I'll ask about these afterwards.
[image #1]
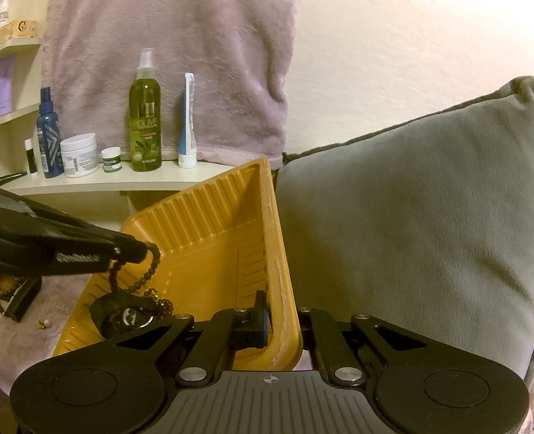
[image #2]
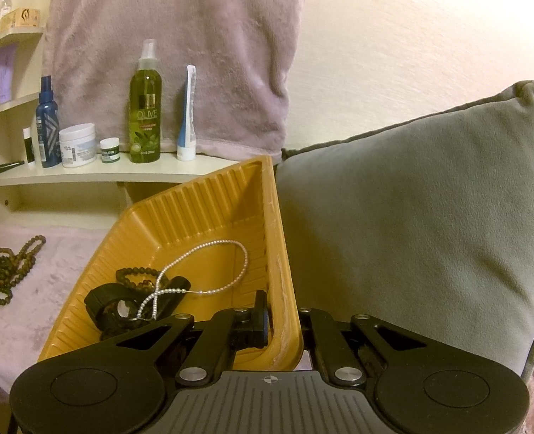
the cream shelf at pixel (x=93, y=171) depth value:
32 centimeters
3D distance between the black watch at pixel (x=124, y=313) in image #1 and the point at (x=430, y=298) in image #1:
25 centimeters
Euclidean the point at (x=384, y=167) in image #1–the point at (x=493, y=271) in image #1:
12 centimeters
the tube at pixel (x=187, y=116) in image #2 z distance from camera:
34 centimeters
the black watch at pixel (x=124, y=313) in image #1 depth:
20 centimeters
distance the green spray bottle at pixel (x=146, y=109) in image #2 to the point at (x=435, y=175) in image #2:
35 centimeters
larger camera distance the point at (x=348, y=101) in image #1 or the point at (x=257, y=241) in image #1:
the point at (x=348, y=101) in image #1
